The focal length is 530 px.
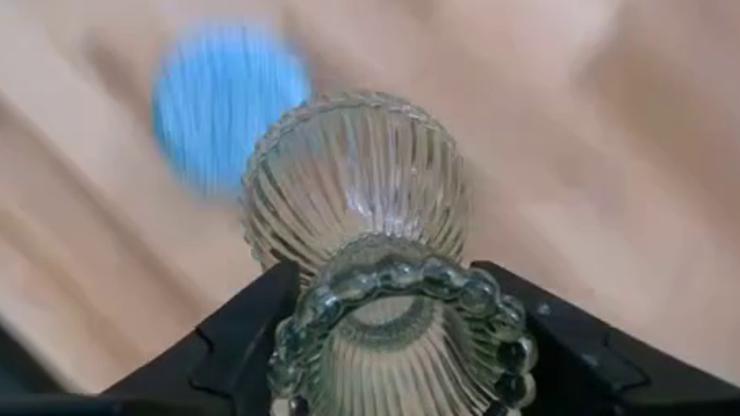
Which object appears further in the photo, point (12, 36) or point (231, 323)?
point (12, 36)

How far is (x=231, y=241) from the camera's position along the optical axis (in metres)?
0.245

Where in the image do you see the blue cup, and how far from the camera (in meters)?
(218, 100), 0.189 meters

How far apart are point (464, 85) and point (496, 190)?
0.046m

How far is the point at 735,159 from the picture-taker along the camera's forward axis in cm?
21.8

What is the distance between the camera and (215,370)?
63 mm

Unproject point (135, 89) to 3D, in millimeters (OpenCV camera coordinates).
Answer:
(-108, -54, 237)

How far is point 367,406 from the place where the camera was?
0.092m

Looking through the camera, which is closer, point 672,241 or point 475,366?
point 475,366

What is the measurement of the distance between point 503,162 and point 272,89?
10.0cm

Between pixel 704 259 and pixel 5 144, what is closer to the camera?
pixel 704 259

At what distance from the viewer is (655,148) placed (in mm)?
220

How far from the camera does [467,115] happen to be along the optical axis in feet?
0.737

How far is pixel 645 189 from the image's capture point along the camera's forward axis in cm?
22.3

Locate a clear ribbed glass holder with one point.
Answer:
(357,190)

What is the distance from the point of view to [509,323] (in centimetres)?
8.2

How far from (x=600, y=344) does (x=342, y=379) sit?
4.2 cm

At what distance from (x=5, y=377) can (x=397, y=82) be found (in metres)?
0.254

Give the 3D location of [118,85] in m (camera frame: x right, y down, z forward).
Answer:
(-0.116, -0.056, 0.238)
